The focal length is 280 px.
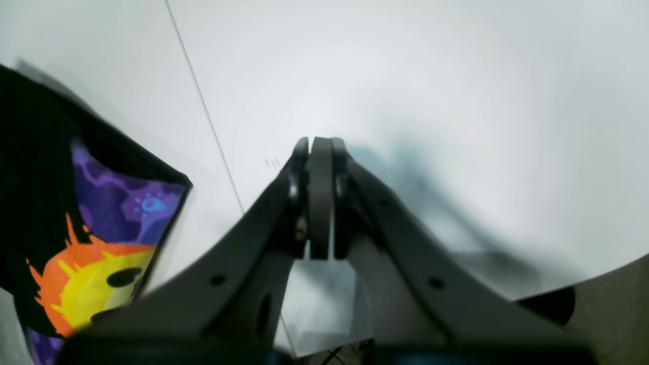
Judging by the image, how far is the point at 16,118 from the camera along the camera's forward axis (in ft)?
0.777

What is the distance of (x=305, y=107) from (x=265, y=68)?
41 millimetres

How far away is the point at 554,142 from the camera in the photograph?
0.144 m

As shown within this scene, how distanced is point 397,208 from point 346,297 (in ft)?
0.375

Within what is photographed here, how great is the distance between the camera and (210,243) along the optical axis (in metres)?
0.202

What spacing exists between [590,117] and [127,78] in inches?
12.28

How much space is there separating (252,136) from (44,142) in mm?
186

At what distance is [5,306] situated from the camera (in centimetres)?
26.8

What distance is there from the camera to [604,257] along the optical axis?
13.8 centimetres

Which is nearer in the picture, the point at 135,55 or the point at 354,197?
the point at 354,197

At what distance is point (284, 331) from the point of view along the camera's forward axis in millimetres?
186

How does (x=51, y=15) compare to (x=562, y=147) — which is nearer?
(x=562, y=147)

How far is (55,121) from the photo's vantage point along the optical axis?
0.736 ft

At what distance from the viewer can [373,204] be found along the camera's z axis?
0.271 feet

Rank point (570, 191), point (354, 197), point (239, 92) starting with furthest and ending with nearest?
point (239, 92) > point (570, 191) > point (354, 197)

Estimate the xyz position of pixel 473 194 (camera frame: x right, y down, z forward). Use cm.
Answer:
(8.3, 0.7, 15.5)

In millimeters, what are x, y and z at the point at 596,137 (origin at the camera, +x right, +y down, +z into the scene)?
(138, -23, 140)

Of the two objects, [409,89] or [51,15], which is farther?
[51,15]

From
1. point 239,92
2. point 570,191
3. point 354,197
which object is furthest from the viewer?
point 239,92

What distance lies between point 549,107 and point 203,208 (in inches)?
8.79

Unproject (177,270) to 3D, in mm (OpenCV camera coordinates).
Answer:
(-112, 66, 210)

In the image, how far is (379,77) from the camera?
0.169 meters

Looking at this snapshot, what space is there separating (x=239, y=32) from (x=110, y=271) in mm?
196
